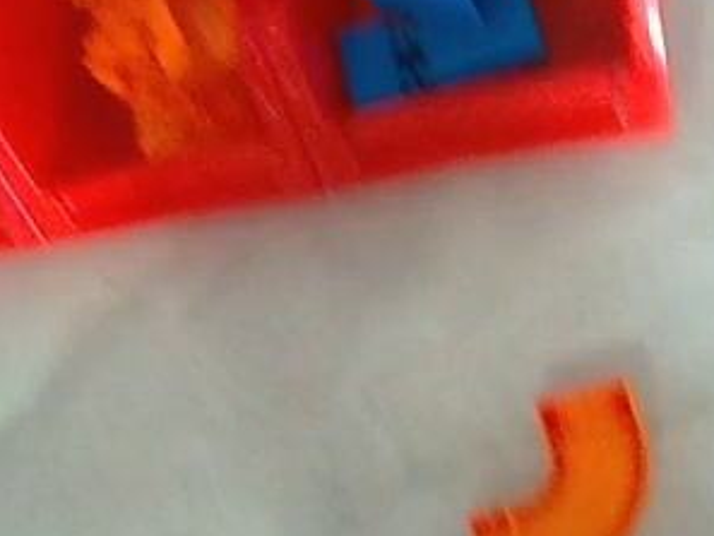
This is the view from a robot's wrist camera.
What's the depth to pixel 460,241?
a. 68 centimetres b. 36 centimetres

b.

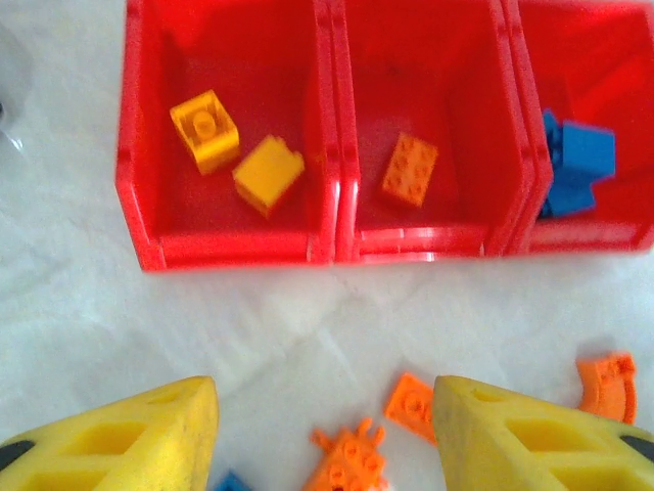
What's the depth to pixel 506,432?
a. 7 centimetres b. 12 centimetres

a.

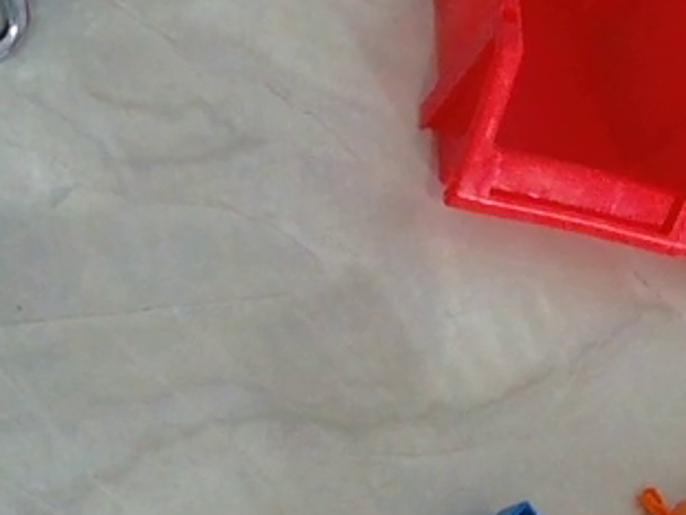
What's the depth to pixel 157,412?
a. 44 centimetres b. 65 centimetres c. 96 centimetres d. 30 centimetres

d.

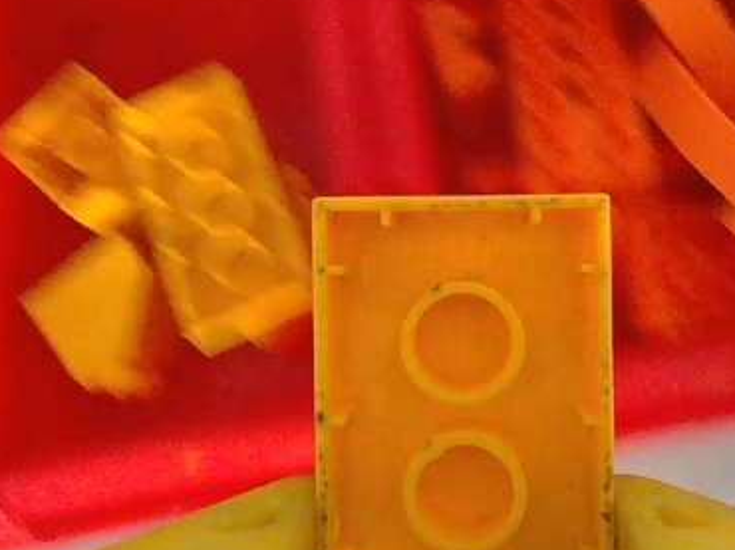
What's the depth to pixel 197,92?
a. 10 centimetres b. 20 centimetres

b.

